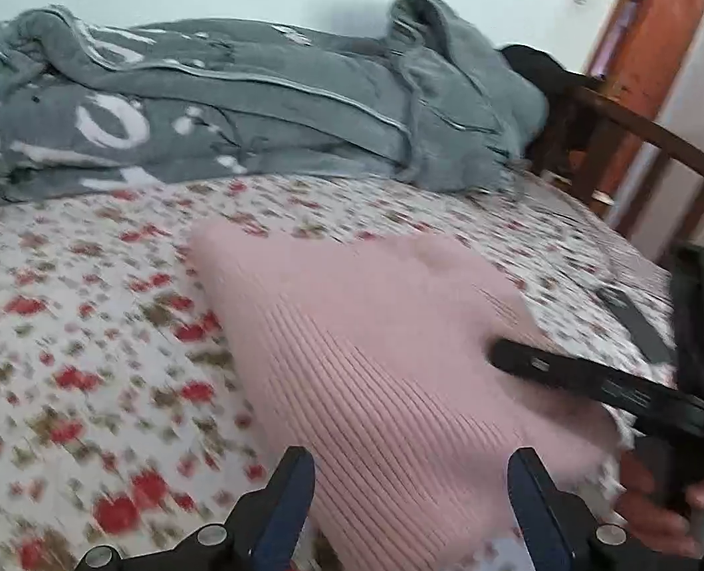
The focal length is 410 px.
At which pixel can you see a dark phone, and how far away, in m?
(631, 321), 0.452 m

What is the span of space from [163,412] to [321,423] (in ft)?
0.334

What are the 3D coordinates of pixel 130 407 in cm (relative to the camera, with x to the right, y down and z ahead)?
(-12.8, 6.3, 20.1)

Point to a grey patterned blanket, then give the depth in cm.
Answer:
(205, 108), 46.2 cm

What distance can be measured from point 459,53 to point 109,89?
0.558 meters

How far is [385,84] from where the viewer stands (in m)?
0.610

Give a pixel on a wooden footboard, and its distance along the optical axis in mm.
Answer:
[703, 208], 549 mm

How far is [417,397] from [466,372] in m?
0.056

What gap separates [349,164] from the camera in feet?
2.008

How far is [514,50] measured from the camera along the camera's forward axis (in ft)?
2.576

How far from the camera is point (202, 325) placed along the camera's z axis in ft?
0.919

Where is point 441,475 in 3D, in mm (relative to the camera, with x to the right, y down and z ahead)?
(36, 78, 153)

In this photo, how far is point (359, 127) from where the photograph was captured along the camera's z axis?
1.914ft

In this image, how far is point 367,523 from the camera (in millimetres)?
136

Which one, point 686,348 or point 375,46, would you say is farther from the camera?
point 375,46

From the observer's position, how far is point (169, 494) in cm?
16.3

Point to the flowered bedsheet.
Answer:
[38, 354]

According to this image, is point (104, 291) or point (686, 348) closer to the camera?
point (686, 348)

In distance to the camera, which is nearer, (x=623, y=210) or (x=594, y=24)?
(x=623, y=210)

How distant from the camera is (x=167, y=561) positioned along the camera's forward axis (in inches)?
2.63

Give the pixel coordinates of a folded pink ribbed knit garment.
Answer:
(377, 354)

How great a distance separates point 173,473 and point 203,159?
41.6 centimetres
